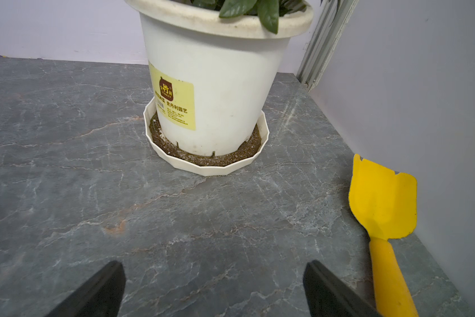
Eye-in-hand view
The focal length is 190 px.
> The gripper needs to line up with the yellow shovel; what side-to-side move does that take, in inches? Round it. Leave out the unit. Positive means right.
+8
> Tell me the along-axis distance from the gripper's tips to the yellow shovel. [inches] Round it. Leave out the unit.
5
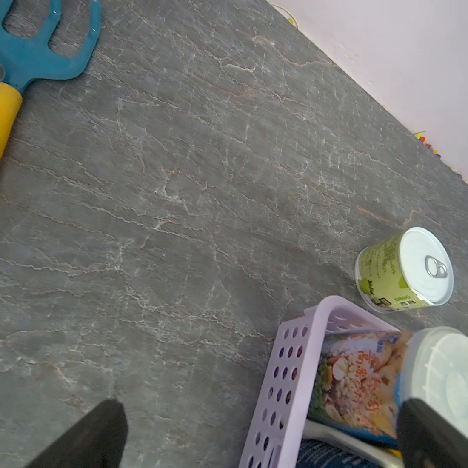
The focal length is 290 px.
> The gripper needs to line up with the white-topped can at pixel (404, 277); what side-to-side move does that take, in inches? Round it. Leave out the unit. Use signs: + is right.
+5
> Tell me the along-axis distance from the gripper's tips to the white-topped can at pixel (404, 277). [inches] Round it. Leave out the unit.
7
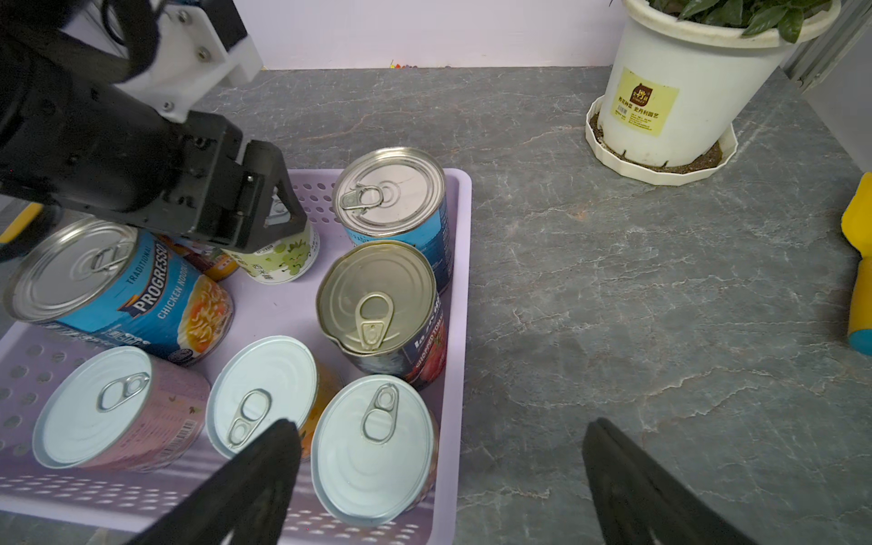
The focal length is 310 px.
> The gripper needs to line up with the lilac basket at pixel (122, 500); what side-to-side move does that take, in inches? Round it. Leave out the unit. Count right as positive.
-7
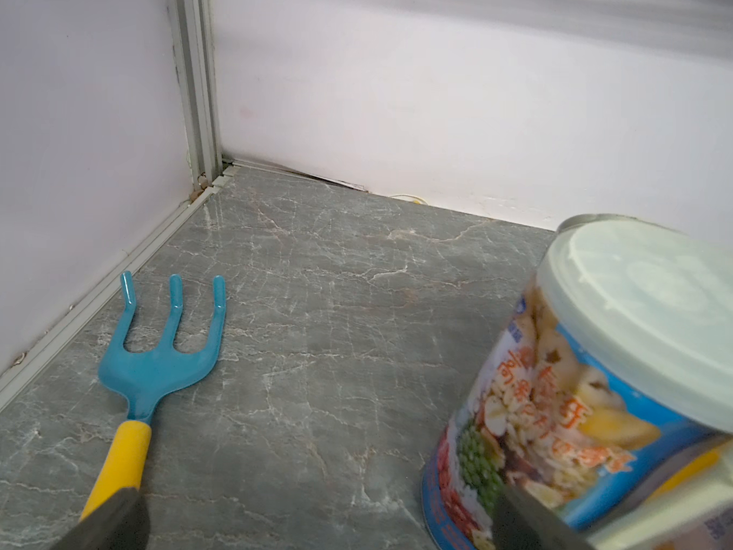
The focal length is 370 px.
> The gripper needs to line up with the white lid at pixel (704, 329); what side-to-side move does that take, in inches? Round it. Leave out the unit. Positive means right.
+3
